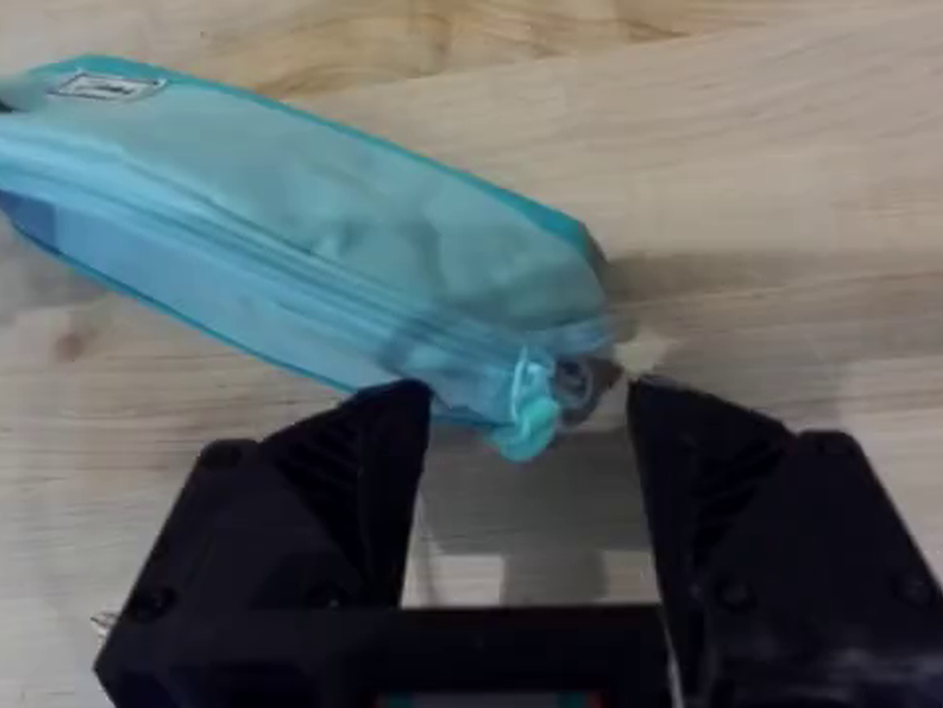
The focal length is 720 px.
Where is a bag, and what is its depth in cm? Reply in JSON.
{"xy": [350, 258], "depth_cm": 18.6}
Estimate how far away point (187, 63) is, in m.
0.278
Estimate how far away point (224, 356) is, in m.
0.273
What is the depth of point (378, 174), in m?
0.202
